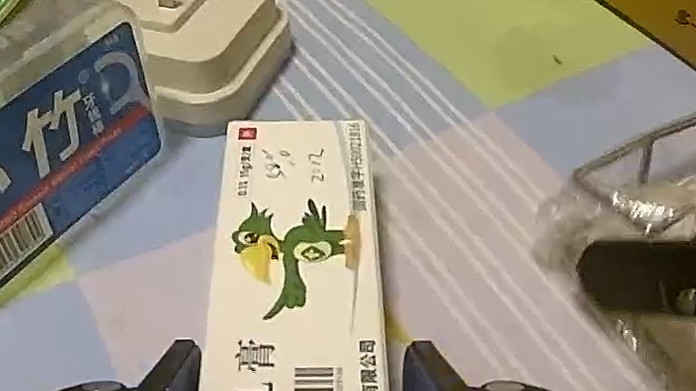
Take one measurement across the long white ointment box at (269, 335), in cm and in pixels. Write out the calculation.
Actual span ≈ 3.7 cm
Endpoints: (206, 336), (384, 335)
Span in pixels = √((384 - 206)² + (336 - 335)²) = 178 px
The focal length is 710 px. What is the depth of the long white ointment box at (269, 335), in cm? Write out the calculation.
Depth = focal length · actual span / span in pixels = 710 · 3.7 / 178 = 14.8 cm
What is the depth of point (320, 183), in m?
0.175
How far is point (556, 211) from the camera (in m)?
0.189
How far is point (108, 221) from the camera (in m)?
0.206
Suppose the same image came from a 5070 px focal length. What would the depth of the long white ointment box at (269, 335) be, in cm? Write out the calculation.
Depth = focal length · actual span / span in pixels = 5070 · 3.7 / 178 = 105.4 cm
